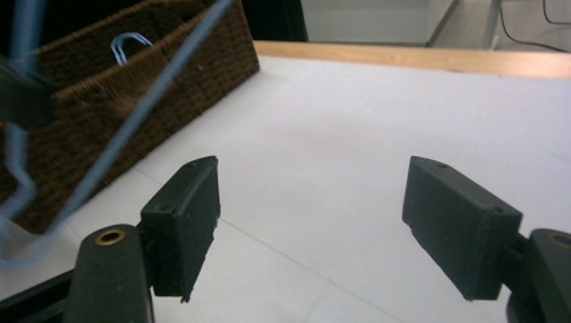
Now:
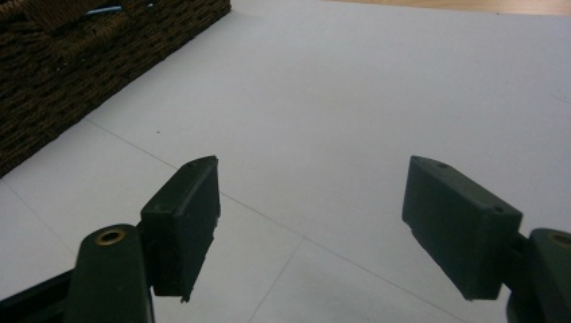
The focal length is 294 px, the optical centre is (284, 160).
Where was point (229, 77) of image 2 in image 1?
[259, 132]
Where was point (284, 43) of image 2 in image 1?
[307, 102]
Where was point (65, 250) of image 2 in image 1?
hidden
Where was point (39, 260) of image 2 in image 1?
hidden
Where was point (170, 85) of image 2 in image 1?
[207, 139]
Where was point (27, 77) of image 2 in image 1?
[94, 135]
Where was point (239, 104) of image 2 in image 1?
[268, 157]
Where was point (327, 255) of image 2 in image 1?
[348, 299]
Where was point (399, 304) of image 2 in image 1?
out of view
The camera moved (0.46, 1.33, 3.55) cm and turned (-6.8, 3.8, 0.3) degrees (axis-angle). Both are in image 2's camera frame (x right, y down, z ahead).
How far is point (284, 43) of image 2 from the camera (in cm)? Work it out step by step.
In image 1: (307, 102)
Lens distortion: small
Corrected for the turn = (307, 102) rotated by (6.8, -3.8, -0.3) degrees = (287, 65)
Disparity in y = 65 − 43 = 22 px
Pixels from centre = 65 − 160 = -95 px
Depth = (focal length × move down − pixels from centre × move ahead) / disparity = (294 × 1.33 − (-95) × 3.55) / 22 = (391.02 − (-337.25)) / 22 = 728.27 / 22 = 33.1 cm
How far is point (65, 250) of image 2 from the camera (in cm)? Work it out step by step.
In image 1: hidden, so can't triangulate
Estimated depth ≈ 21.1 cm
